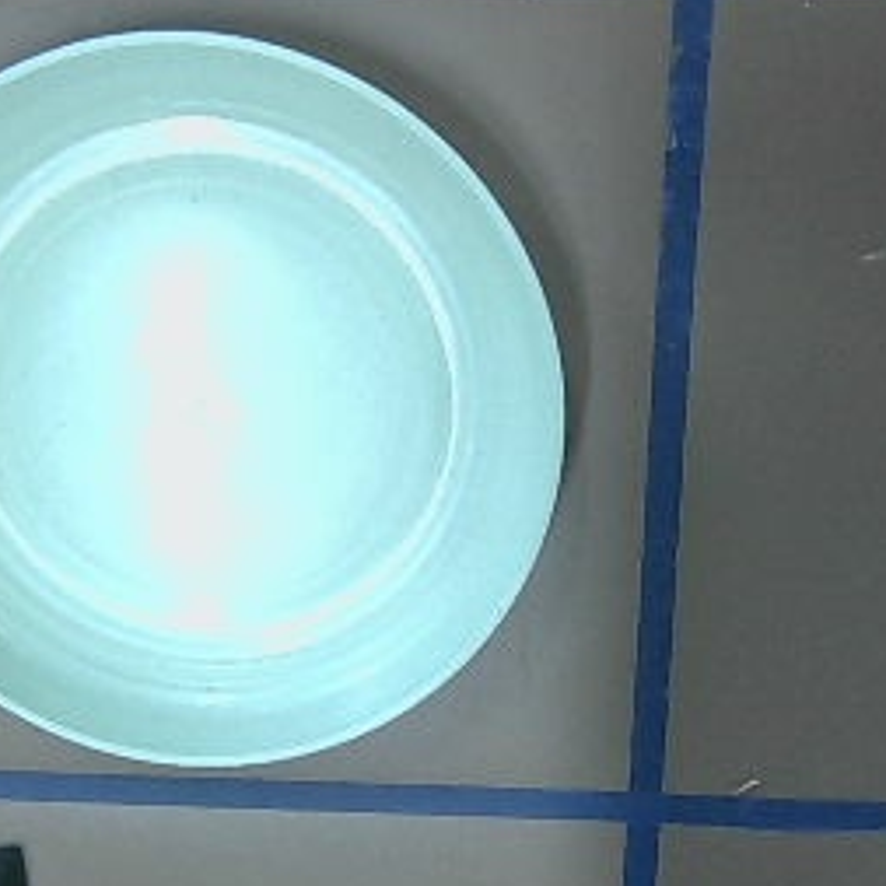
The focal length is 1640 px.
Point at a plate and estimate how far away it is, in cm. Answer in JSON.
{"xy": [190, 362], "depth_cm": 44.4}
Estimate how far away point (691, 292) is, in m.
0.437
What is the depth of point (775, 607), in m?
0.462
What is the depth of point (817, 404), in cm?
44.4
